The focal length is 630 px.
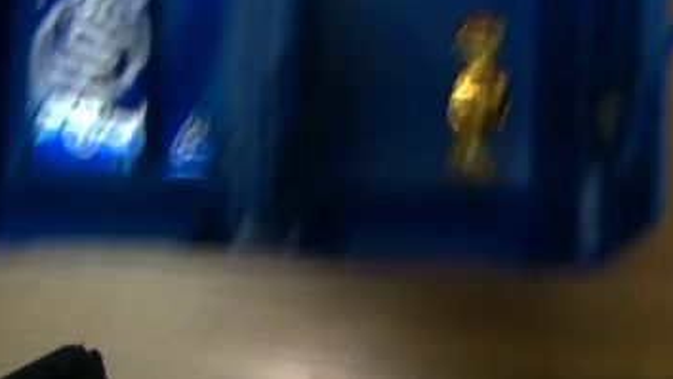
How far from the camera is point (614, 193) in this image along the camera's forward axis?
16.2 cm

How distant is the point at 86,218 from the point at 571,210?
0.147 m

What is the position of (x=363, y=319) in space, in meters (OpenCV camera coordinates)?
(0.010, 0.046, 0.226)

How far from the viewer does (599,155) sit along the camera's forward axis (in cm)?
16.8

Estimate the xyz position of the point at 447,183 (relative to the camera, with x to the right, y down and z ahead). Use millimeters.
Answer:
(40, -2, 220)

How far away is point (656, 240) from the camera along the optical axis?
0.228 meters

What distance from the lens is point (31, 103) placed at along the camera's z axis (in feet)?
0.677

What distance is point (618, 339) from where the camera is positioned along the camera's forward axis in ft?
0.747

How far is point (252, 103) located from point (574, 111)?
10.1 centimetres

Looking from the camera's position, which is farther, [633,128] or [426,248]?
[426,248]

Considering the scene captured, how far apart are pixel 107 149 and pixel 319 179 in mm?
68

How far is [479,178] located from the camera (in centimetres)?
22.0

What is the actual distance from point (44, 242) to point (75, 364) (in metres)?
0.107

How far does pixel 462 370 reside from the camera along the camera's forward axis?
227 mm

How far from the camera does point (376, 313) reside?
0.226 m

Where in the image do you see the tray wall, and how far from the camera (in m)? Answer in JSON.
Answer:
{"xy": [273, 39], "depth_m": 0.142}

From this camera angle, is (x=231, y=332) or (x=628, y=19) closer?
(x=628, y=19)

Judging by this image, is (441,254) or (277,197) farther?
(441,254)
